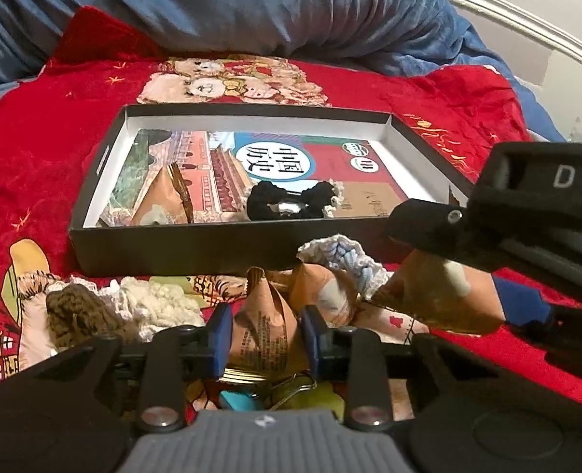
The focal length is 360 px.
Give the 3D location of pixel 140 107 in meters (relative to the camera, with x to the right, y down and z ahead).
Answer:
(-0.161, -0.139, 0.347)

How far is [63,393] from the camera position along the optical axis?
0.059 m

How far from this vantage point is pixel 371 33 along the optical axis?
2.347ft

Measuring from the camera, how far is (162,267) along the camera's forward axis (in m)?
0.213

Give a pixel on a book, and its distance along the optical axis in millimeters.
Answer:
(270,160), 348 millimeters

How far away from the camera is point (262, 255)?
0.736 ft

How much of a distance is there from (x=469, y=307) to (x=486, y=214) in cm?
7.0

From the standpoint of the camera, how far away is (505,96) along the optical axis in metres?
0.624

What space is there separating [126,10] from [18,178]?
436 millimetres

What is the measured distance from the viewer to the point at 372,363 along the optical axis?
3.25 inches

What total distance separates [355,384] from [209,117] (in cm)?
35.6

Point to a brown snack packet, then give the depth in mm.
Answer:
[263,329], 135 mm

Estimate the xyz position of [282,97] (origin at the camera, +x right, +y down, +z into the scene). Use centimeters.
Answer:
(-1.1, -20.5, 50.4)

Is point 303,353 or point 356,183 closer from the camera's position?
point 303,353

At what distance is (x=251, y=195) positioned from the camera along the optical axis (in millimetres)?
251

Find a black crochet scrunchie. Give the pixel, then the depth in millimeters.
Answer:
[295,201], 250 millimeters

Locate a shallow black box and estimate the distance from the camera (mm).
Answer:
(184, 247), 206 mm

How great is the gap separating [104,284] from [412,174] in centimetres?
32.3

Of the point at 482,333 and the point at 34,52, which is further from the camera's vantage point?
the point at 34,52

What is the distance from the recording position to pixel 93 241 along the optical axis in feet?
0.619

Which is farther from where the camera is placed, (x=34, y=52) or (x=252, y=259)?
(x=34, y=52)
